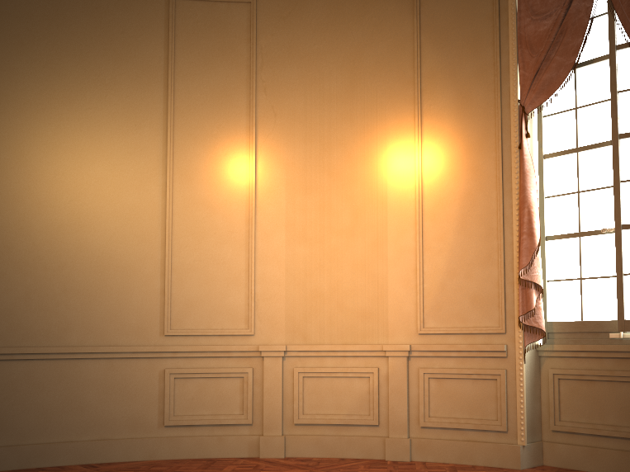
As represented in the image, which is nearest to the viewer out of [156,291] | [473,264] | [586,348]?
[586,348]

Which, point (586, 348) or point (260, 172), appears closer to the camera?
point (586, 348)

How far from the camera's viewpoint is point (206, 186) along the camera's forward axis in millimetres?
6080

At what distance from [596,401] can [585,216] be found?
51.7 inches

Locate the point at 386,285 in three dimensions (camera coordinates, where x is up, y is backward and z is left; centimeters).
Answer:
(-39, -575, -56)

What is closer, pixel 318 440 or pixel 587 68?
pixel 587 68

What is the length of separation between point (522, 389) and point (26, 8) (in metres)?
4.70

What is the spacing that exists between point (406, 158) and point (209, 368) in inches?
90.2

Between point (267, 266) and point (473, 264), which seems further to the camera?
point (267, 266)

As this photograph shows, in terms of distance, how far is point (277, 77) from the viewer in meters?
6.20

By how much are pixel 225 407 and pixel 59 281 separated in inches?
63.0

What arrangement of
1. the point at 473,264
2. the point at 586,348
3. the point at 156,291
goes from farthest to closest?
the point at 156,291
the point at 473,264
the point at 586,348

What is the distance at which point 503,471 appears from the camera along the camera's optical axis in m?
4.97

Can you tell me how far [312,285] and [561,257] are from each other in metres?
1.95

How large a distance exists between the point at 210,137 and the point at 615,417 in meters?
3.78

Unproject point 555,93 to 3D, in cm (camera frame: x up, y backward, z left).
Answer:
(107, -546, -180)

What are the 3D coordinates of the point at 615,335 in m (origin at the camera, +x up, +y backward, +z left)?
(-0.68, -4.85, -2.05)

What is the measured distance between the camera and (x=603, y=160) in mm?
5084

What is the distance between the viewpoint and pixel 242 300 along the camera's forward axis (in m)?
5.96

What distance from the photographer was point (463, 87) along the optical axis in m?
5.67

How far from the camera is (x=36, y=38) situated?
5894 millimetres

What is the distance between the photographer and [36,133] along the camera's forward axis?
5799 millimetres

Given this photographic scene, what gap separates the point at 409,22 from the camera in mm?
5962
